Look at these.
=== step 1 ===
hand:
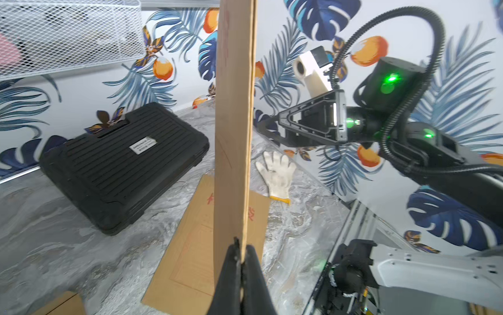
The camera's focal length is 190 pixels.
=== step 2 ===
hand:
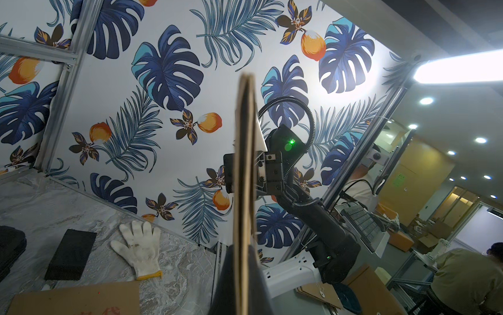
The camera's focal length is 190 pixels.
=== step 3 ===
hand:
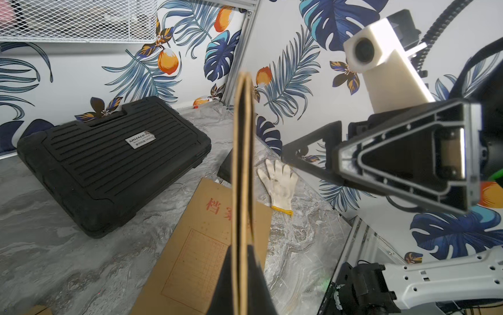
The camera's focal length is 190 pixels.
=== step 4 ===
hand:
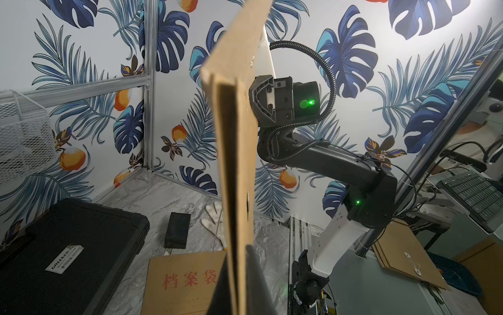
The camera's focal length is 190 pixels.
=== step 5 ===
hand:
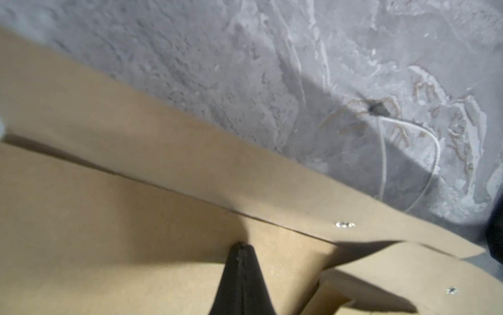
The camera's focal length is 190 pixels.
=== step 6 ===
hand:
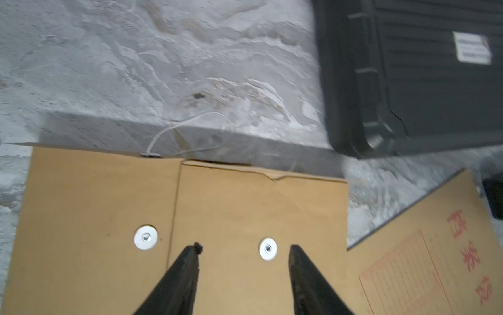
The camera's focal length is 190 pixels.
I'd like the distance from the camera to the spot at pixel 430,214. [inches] 13.4 in
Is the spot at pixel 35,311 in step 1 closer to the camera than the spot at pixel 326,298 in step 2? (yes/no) yes
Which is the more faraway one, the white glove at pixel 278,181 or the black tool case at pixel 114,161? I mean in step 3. the white glove
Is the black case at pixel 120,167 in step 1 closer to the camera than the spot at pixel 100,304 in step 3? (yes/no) no
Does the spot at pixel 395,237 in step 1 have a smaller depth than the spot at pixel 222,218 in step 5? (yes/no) no
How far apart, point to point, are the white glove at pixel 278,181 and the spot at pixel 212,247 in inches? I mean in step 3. 12.6 in
